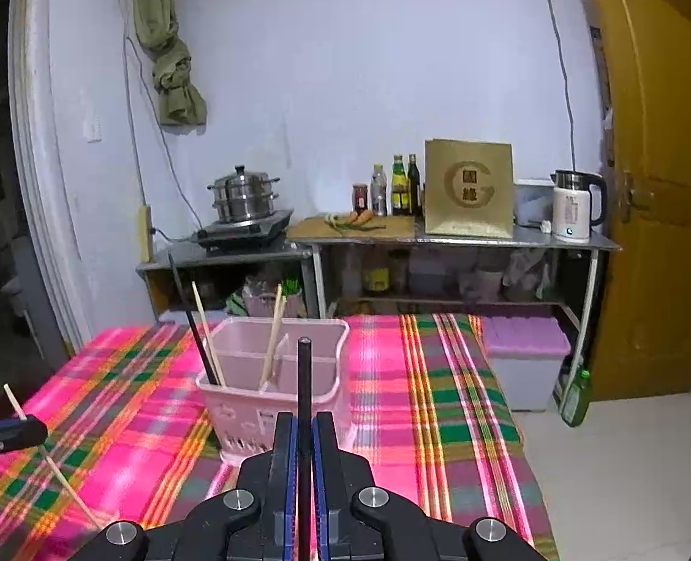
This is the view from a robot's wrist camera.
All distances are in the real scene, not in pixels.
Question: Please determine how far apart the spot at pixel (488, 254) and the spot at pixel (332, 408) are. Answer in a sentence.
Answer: The vector from the spot at pixel (488, 254) to the spot at pixel (332, 408) has a length of 1.37 meters.

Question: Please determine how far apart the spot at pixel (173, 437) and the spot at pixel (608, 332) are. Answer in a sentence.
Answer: The vector from the spot at pixel (173, 437) to the spot at pixel (608, 332) has a length of 1.52 meters.

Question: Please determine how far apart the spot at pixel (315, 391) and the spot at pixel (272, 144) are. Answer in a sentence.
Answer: The vector from the spot at pixel (315, 391) to the spot at pixel (272, 144) has a length of 1.48 meters.

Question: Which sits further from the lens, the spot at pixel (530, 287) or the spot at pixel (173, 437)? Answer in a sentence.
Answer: Ranking the spot at pixel (173, 437) and the spot at pixel (530, 287) by depth, the farther comes out as the spot at pixel (530, 287).

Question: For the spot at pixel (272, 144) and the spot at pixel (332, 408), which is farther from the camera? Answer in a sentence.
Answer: Ranking the spot at pixel (272, 144) and the spot at pixel (332, 408) by depth, the farther comes out as the spot at pixel (272, 144).

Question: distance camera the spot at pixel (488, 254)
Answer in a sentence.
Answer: The estimated depth of the spot at pixel (488, 254) from the camera is 1.53 meters.

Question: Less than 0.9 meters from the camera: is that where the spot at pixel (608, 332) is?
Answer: no

